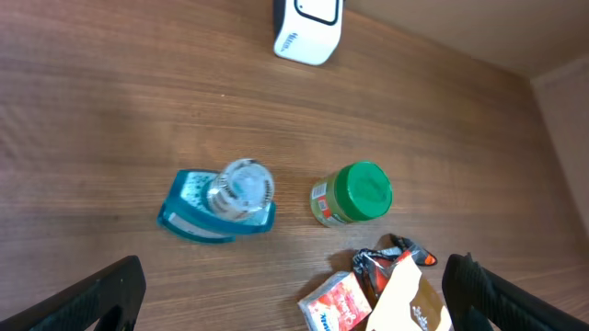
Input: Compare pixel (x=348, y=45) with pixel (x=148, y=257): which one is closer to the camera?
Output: Pixel (x=148, y=257)
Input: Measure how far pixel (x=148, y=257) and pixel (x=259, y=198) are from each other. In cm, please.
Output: 18.5cm
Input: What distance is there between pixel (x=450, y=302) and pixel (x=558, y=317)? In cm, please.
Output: 3.5cm
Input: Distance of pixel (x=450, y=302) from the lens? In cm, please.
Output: 9.1cm
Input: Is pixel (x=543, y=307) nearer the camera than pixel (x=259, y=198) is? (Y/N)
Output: Y
